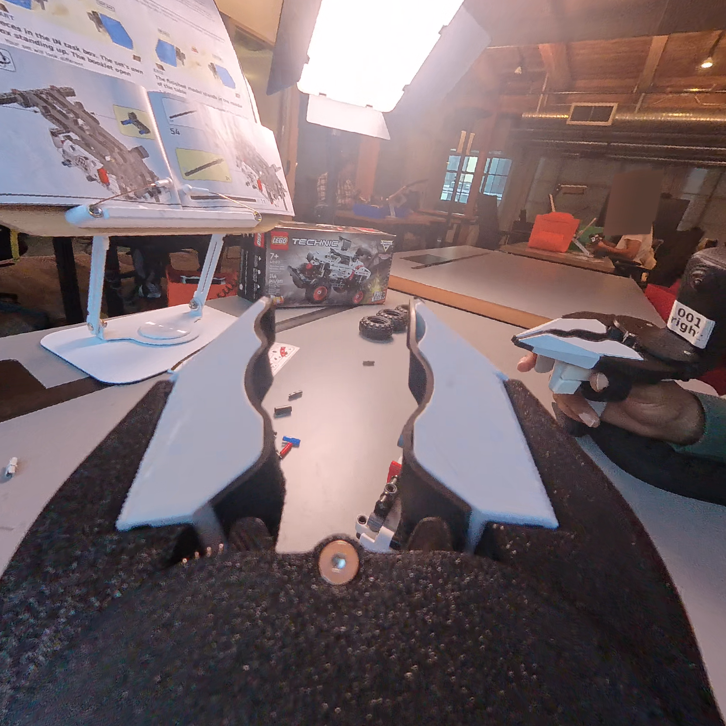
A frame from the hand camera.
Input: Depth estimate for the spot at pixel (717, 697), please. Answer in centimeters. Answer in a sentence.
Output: The spot at pixel (717, 697) sits about 20.1 cm away.
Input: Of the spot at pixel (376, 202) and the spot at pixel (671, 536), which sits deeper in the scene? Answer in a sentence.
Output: The spot at pixel (376, 202) is more distant.
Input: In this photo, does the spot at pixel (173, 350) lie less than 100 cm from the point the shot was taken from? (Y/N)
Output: Y
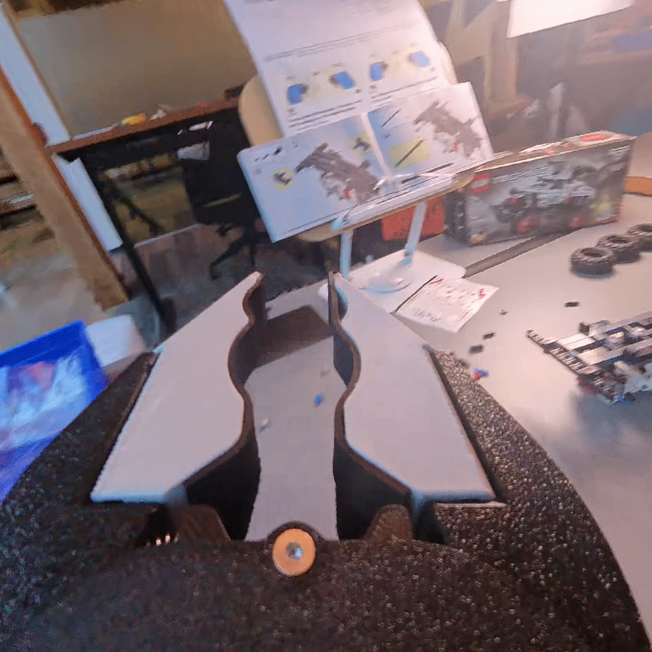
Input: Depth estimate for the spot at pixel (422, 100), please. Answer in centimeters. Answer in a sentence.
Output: The spot at pixel (422, 100) sits about 55.8 cm away.
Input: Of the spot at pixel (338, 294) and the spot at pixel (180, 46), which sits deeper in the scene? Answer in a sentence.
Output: The spot at pixel (180, 46) is more distant.
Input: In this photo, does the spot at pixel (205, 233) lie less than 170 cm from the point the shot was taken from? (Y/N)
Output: N
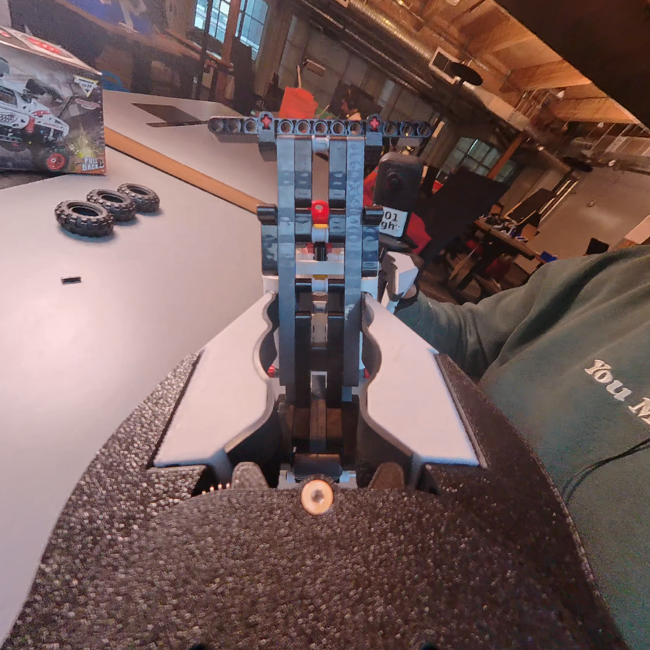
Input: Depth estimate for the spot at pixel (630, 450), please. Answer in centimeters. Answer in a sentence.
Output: The spot at pixel (630, 450) sits about 19.6 cm away.
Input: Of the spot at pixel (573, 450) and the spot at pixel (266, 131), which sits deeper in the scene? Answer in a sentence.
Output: The spot at pixel (573, 450) is more distant.
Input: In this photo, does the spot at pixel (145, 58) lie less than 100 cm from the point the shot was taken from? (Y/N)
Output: N
